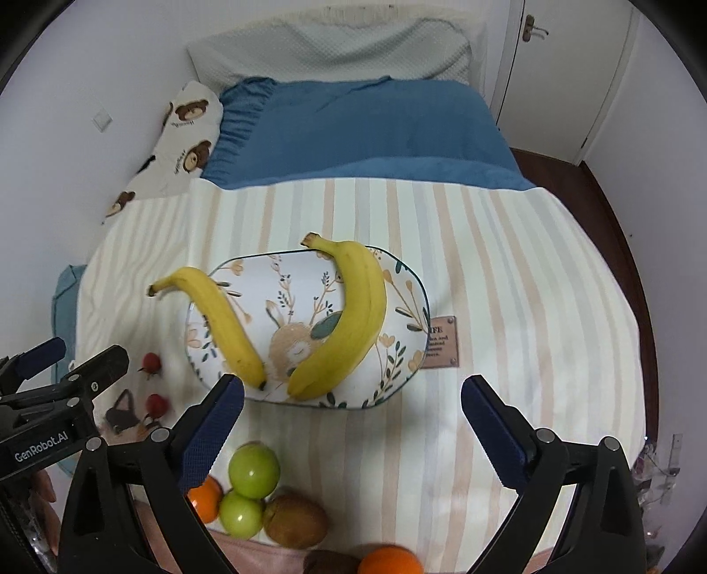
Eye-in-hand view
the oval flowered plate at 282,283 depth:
298 mm.
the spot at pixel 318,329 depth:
275 mm.
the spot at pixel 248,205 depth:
337 mm.
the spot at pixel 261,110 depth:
977 mm.
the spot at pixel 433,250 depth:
290 mm.
